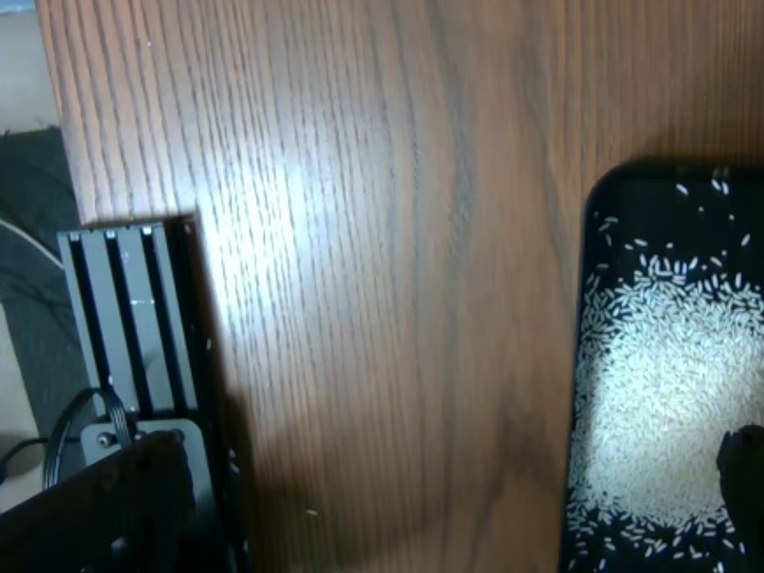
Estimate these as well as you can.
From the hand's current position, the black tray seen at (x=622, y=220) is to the right.
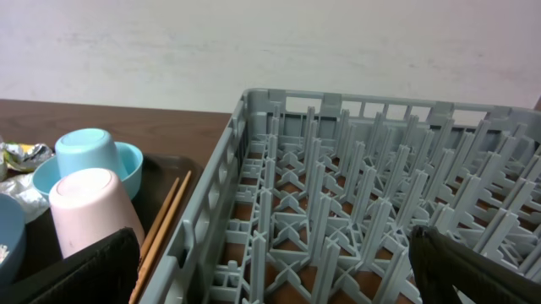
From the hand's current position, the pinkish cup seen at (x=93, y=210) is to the left.
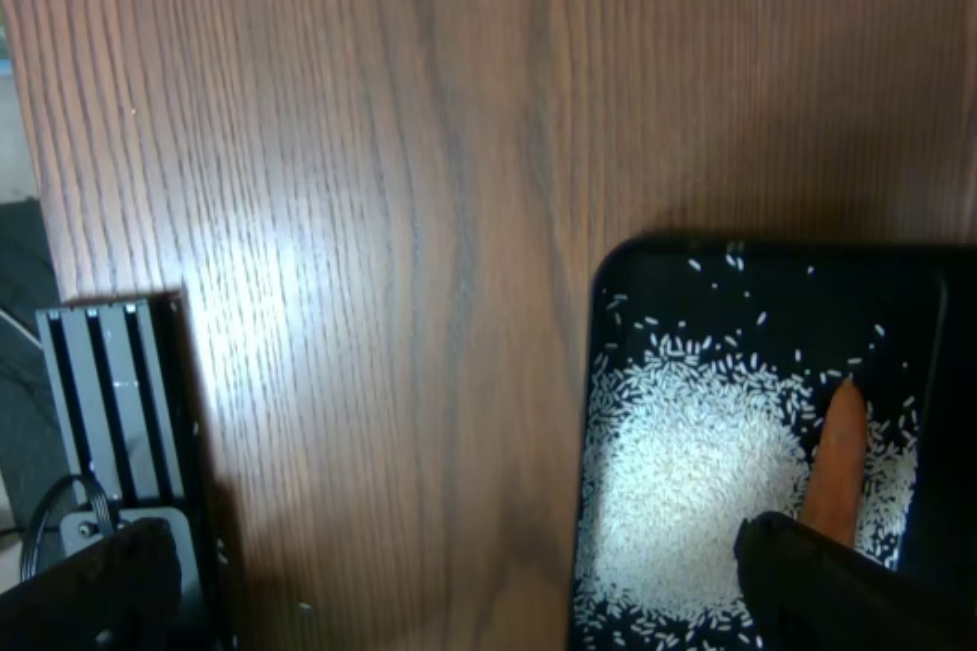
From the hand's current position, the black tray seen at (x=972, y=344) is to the right.
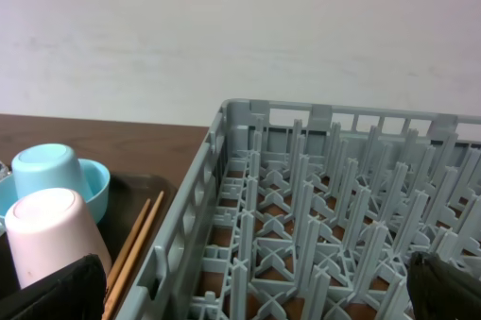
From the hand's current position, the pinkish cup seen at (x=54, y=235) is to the left.
